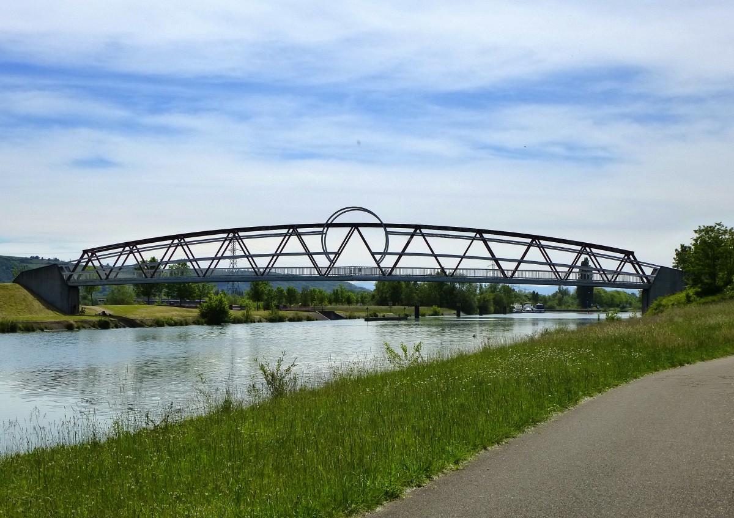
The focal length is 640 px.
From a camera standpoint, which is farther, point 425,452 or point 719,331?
point 719,331

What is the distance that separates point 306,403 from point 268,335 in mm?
54718

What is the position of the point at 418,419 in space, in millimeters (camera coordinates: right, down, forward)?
(1073, 3327, 13195)

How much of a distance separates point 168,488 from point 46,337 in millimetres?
62013

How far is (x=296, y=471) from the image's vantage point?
979 cm

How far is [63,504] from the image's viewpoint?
30.0ft

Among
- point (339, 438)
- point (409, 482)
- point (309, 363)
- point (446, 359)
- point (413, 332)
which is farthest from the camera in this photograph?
point (413, 332)

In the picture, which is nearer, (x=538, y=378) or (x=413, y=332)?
(x=538, y=378)

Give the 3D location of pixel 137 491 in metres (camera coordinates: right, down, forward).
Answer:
(-3.45, 3.49, 9.54)

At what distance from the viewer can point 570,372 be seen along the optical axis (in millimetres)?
18266

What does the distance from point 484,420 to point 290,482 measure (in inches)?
189

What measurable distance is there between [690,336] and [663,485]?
20.4 meters

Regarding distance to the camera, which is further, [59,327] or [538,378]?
[59,327]

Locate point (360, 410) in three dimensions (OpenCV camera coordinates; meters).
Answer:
(-0.15, 3.57, 14.97)

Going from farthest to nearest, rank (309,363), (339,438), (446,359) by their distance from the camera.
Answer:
(309,363), (446,359), (339,438)

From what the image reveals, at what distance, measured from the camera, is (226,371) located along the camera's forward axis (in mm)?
33969

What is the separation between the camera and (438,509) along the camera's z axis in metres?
7.92

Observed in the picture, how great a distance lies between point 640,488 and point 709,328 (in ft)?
78.4

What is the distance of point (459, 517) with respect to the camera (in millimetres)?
7551

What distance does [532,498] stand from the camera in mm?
8008

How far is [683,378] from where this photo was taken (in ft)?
57.7

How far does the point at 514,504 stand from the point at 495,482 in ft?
3.32

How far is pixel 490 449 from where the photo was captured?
35.8 ft
